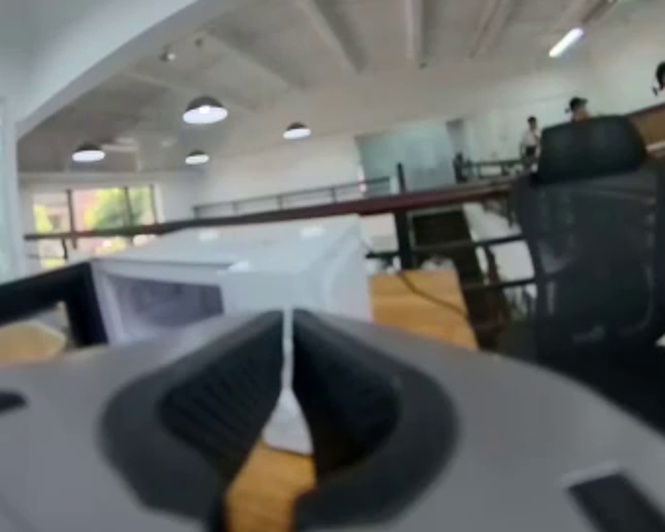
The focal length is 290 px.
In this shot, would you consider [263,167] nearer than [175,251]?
No

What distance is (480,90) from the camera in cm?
486.4

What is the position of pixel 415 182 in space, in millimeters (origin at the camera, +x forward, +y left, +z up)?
(5722, -1699, 1586)

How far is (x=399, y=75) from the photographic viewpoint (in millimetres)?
5075

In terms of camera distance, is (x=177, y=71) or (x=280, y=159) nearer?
(x=177, y=71)

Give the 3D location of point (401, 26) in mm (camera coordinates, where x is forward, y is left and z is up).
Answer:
(3822, -1337, 3861)

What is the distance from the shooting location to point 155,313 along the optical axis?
562 mm

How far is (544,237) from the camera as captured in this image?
0.832 meters

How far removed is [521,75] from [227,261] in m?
6.783

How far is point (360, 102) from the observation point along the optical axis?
5358mm

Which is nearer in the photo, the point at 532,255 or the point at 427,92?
the point at 532,255

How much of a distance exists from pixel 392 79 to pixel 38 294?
6.327 metres

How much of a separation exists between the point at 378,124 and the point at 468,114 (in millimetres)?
1813

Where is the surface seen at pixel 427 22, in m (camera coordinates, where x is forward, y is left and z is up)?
(3.640, -1.731, 3.771)

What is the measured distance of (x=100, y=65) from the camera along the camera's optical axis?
1287 mm

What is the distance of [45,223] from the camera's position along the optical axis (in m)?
4.352

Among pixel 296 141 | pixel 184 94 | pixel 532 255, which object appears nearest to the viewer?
pixel 532 255

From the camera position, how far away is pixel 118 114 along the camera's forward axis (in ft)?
14.778

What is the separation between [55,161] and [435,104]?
299.18 inches

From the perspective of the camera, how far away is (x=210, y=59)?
11.757 feet

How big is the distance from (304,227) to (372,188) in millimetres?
5719

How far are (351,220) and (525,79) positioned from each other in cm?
654.3

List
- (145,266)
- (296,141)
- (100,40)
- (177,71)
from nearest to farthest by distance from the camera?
(145,266), (100,40), (177,71), (296,141)
